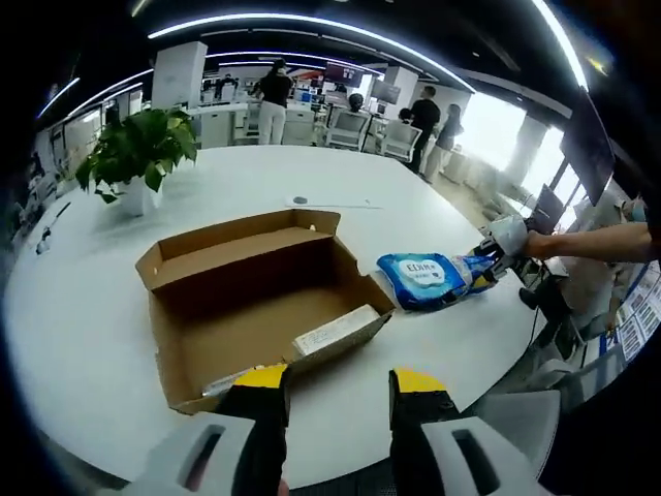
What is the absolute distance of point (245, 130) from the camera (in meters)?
2.262

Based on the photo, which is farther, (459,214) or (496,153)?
(496,153)

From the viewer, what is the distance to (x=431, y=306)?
0.408 m

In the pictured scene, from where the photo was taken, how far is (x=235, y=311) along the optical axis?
30.6cm

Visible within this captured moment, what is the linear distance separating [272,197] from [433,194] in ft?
2.299

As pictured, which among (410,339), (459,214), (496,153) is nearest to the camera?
(410,339)

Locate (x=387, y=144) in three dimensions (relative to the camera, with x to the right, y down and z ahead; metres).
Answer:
(0.604, -1.590, 2.420)

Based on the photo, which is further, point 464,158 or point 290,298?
point 464,158

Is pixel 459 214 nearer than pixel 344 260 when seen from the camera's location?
No

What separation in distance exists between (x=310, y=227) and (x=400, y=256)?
190 mm

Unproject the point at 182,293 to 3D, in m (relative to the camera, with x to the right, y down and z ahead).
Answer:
(-0.215, 0.035, 0.237)

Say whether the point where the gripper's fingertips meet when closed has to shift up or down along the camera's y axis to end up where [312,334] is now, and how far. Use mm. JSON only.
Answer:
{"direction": "down", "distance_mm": 28}

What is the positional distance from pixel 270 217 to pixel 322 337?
0.933ft

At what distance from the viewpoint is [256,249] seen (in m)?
0.307

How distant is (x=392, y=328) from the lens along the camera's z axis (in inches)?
14.03

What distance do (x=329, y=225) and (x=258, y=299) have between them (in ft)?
0.557

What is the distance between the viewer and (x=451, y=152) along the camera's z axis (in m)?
3.378

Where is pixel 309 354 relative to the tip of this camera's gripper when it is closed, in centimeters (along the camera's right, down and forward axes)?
(-3.2, 4.6, 10.2)

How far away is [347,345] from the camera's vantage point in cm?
28.4

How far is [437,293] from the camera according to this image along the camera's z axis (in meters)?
0.381

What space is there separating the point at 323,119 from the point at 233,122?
1.351m

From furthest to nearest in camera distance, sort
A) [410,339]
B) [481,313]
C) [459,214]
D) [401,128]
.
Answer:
[401,128] → [459,214] → [481,313] → [410,339]

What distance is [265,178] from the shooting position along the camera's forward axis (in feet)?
2.084

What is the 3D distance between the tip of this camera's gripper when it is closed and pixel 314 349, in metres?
0.120

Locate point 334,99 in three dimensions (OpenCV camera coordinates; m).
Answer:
(-0.095, -2.410, 2.427)

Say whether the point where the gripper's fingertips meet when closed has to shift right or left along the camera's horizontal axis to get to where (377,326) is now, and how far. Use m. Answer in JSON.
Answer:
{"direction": "right", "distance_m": 0.054}

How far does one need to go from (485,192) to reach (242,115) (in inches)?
172.56
